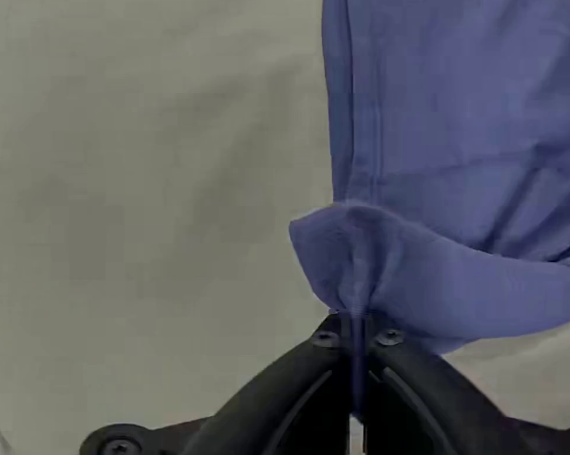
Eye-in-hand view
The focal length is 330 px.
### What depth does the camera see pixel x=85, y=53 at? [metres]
0.243 m

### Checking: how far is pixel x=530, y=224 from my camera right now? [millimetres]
173 mm

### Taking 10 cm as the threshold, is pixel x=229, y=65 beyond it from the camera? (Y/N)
Y

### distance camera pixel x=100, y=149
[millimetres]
215 mm

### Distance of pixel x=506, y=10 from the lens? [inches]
6.7 in

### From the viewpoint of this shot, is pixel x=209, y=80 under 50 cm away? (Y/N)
Y

